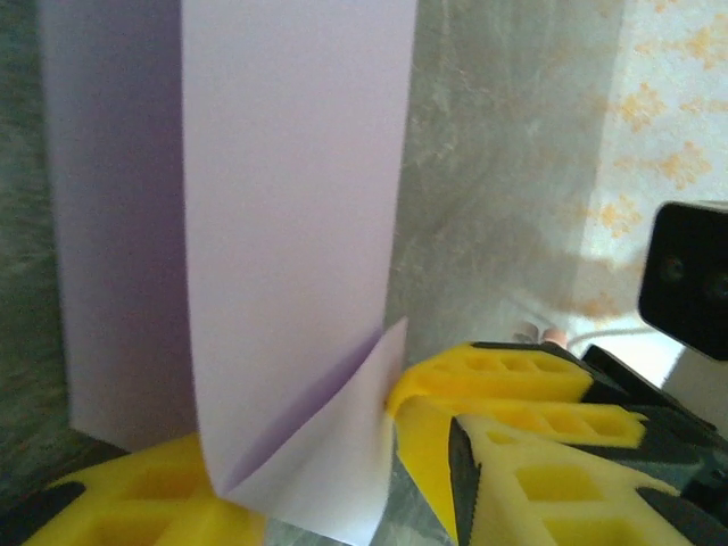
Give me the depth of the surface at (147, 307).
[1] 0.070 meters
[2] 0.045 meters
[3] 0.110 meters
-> [1] 0.070 meters
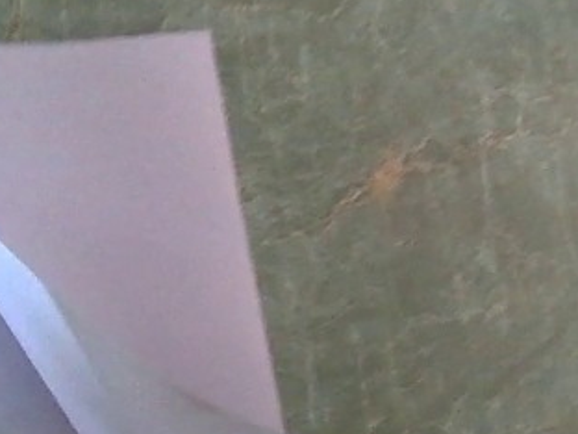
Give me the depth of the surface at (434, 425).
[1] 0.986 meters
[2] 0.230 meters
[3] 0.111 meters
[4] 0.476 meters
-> [2] 0.230 meters
